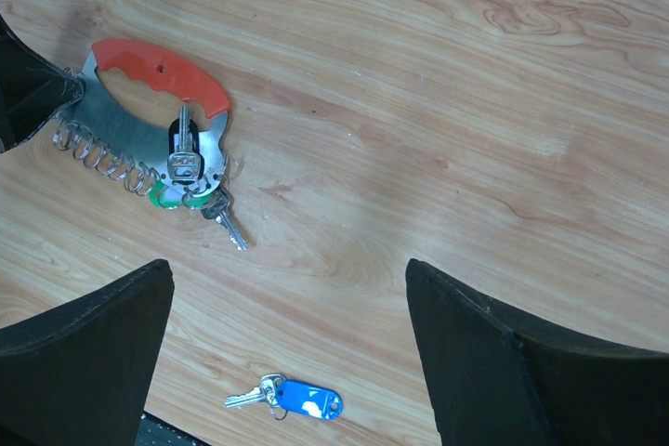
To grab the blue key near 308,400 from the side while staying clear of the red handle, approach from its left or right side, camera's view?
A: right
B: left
A
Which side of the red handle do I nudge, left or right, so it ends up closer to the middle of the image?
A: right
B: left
B
